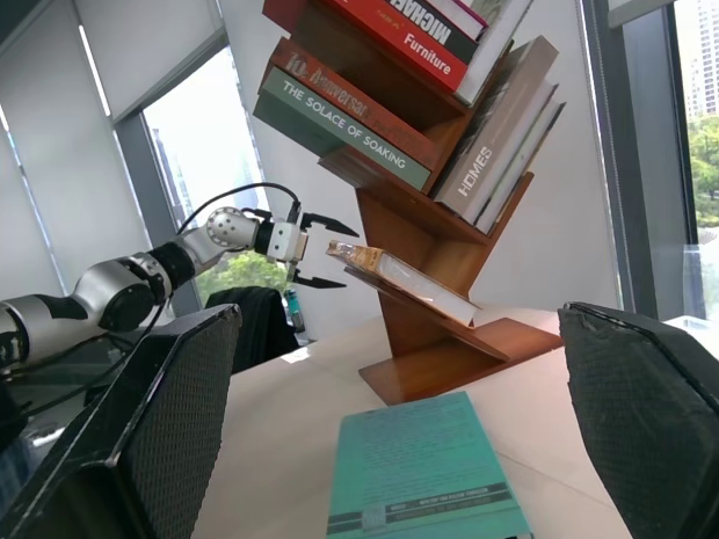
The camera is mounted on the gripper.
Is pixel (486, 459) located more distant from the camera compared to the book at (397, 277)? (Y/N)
N
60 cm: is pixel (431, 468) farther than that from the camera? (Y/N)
N
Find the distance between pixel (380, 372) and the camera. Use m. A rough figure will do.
Around 0.67 m
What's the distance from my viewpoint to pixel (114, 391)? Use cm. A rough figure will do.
Around 6 cm
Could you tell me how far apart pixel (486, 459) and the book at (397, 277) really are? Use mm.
Around 195 mm
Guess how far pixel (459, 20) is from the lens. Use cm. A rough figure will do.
Around 50 cm
